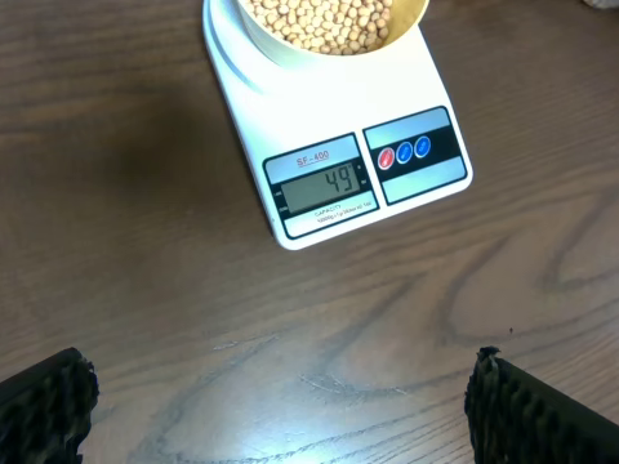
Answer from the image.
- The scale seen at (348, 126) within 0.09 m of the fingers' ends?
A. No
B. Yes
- A.
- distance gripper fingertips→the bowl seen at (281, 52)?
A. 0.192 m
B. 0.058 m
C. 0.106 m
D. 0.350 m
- A.
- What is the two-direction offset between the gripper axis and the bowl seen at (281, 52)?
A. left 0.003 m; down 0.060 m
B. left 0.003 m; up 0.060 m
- B.
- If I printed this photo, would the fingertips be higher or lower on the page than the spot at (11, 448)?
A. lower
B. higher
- B.
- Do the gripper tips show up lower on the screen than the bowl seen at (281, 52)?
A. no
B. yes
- B.
